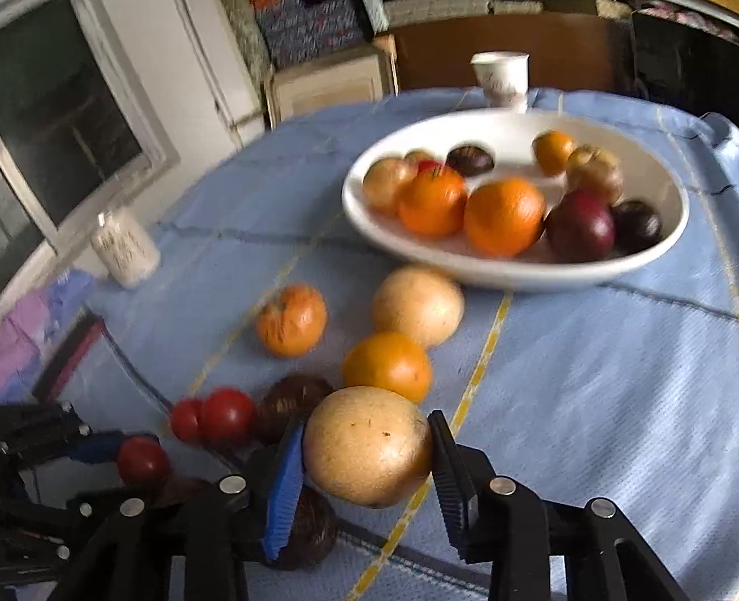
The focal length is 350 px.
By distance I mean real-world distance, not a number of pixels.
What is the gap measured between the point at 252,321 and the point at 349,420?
0.495ft

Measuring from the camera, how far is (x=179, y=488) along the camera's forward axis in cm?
12.1

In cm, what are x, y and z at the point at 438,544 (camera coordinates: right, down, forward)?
(2.7, 9.3, 10.8)

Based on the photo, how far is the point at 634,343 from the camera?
0.459 feet

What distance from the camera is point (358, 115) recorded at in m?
0.547

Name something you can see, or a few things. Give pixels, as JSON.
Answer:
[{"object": "bowl", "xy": [667, 235]}]

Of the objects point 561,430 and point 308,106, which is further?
point 308,106

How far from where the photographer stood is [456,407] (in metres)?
0.150

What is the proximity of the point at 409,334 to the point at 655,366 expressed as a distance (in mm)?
128

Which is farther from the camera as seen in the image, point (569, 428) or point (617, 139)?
point (617, 139)

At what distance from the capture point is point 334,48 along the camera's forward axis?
4.114 ft

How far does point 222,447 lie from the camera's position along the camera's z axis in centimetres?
15.8

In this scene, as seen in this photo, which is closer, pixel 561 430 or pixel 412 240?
pixel 561 430

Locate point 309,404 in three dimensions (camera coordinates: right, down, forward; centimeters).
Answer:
(-2.7, 4.6, 14.8)

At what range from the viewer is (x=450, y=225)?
0.206 meters

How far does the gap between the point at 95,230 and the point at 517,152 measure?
45.3 cm

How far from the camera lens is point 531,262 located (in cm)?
18.1

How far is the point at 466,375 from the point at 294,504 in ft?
0.339
